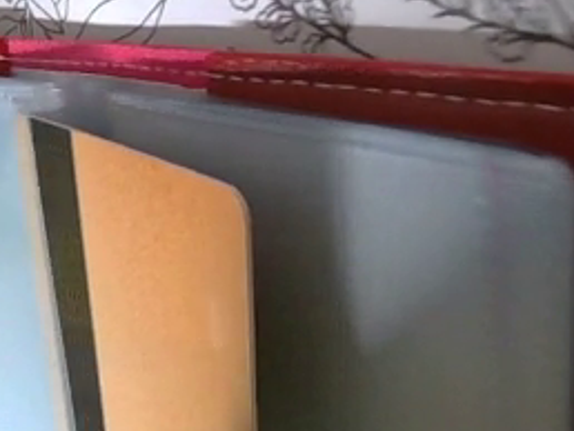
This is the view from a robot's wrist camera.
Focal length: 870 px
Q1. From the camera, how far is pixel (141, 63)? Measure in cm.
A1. 11.0 cm.

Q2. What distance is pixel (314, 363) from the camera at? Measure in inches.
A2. 3.8 in.

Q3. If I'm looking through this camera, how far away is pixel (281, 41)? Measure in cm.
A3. 9.8 cm.

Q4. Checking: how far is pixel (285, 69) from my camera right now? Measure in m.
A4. 0.095 m.

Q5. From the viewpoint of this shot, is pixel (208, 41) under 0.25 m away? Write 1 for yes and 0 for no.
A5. 1

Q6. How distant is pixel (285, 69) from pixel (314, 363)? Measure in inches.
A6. 1.3 in.

